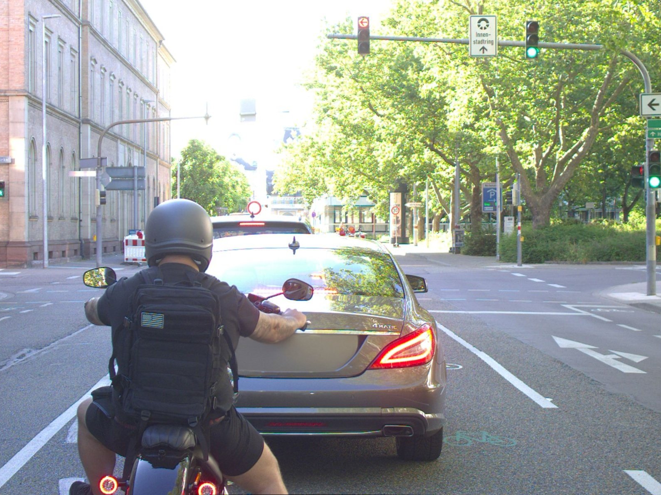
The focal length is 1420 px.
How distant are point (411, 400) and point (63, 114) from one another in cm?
4694

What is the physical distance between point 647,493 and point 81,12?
169ft

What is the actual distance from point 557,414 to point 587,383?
2473 millimetres

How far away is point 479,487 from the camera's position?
8.25 meters

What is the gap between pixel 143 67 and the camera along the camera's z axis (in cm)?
7562

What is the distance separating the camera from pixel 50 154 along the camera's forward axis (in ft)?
167

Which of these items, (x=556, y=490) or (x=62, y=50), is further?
(x=62, y=50)

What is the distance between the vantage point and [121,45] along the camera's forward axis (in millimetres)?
67186

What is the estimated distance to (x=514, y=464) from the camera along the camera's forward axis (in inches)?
358

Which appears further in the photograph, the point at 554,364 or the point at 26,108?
the point at 26,108

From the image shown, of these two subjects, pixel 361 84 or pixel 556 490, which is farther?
pixel 361 84

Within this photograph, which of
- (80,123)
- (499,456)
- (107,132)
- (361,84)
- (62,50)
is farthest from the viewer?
(361,84)

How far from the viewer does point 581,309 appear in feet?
87.6

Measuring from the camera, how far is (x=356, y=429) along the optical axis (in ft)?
25.8

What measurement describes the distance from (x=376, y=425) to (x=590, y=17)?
4381 centimetres

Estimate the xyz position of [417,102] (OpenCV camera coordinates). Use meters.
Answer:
(4.36, -7.17, 70.51)

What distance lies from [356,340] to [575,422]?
355 centimetres

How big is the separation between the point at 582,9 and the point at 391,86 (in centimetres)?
2650

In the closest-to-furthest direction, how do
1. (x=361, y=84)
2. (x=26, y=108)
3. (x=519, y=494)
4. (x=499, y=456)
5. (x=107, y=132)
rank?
1. (x=519, y=494)
2. (x=499, y=456)
3. (x=26, y=108)
4. (x=107, y=132)
5. (x=361, y=84)

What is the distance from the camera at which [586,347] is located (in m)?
17.9

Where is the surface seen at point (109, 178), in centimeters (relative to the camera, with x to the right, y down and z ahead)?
(-994, -309, 6352)

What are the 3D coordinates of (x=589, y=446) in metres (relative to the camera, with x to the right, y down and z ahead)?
(1.79, 1.37, 9.82)

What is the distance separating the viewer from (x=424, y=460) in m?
8.79
